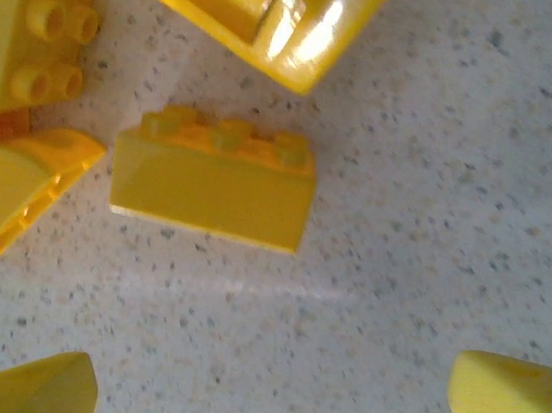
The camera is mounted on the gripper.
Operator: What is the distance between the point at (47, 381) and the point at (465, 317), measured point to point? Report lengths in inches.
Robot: About 4.9 inches
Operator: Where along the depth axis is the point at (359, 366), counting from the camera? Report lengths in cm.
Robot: About 15.1 centimetres
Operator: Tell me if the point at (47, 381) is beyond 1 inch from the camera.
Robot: Yes
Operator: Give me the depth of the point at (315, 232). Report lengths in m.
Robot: About 0.136 metres
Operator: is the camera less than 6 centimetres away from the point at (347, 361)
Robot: No
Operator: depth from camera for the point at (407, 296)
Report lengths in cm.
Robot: About 14.1 centimetres
